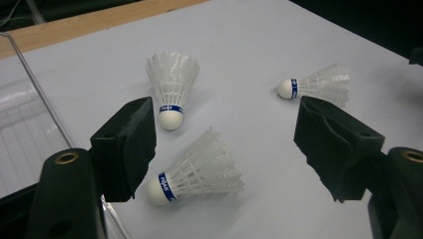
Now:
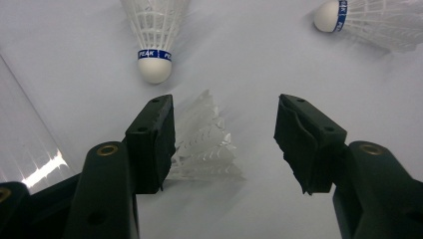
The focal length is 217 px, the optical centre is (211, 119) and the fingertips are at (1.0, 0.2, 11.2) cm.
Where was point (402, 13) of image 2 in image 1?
[329, 84]
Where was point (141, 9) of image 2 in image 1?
[165, 80]
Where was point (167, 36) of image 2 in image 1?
[180, 97]
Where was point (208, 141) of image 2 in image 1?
[214, 162]
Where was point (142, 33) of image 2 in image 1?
[164, 95]
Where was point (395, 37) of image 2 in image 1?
[330, 99]
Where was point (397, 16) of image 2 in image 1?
[327, 86]
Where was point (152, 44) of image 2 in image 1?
[170, 102]
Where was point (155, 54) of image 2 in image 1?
[172, 108]
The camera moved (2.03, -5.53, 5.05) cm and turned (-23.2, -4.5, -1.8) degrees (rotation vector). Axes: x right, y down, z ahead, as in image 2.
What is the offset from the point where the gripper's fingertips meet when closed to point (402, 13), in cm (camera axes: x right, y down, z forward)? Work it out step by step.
Match in image 1: (329, 84)
Lens distortion: small
Without the rotation = (329, 84) rotated by (23.2, 4.5, 1.8) degrees = (378, -18)
Disparity in y = -18 − 13 = -31 px
Pixels from centre = -18 − 119 = -137 px
Depth = (focal length × move down − pixels from centre × move ahead) ÷ disparity = (217 × (-5.53) − (-137) × 5.05) ÷ (-31) = (-1200.01 − (-691.85)) ÷ (-31) = -508.16 ÷ (-31) = 16.4 cm
Right of the camera = (x − centre x) × depth ÷ focal length = (402 − 211) × 16.4 ÷ 217 = 14.4 cm
Down from the camera = (y − centre y) × depth ÷ focal length = (13 − 119) × 16.4 ÷ 217 = -8.0 cm
From the fingertips = (right, down, depth) − fingertips = (14.4, -8.0, 16.4) − (1.0, 0.2, 11.2) = (13.4, -8.2, 5.2) cm
Between the fingers? no
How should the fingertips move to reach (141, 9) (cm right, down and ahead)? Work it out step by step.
Match in image 1: (165, 80)
Lens distortion: small
Without the rotation = (165, 80) rotated by (23.2, 4.5, 1.8) degrees = (179, -24)
Disparity in x = 179 − 141 = 38 px
Pixels from centre = 179 − 211 = -32 px
Depth = (focal length × move right − pixels from centre × move ahead) ÷ disparity = (217 × 2.03 − (-32) × 5.05) ÷ 38 = (440.51 − (-161.6)) ÷ 38 = 602.11 ÷ 38 = 15.8 cm
Right of the camera ≈ -5.2 cm
Down from the camera ≈ -8.1 cm
From the fingertips = (right, down, depth) − fingertips = (-5.2, -8.1, 15.8) − (1.0, 0.2, 11.2) = (-6.2, -8.3, 4.6) cm
Between the fingers? no
